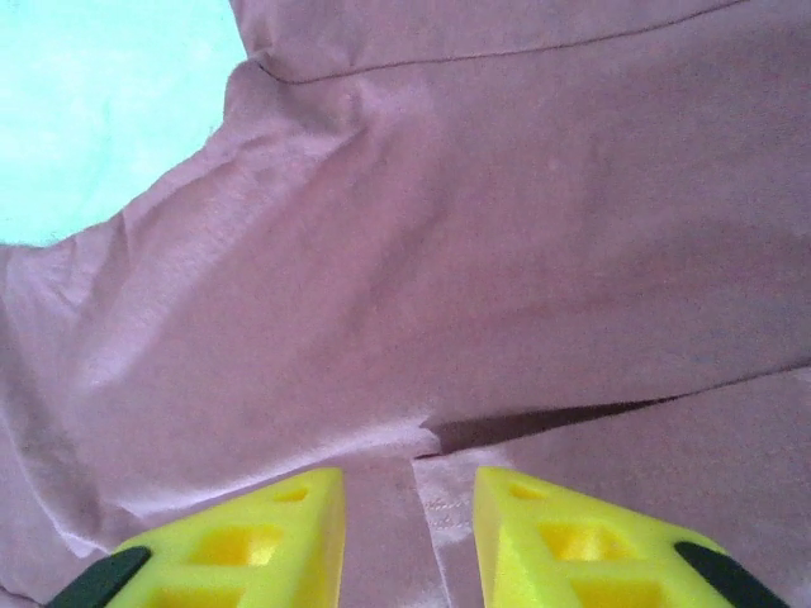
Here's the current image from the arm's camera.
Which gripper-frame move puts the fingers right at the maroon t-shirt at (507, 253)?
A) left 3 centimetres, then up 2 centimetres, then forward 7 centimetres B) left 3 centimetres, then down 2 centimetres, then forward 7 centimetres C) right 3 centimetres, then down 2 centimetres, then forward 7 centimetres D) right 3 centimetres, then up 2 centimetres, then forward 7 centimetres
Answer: D
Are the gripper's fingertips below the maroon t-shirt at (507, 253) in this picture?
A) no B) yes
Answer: B
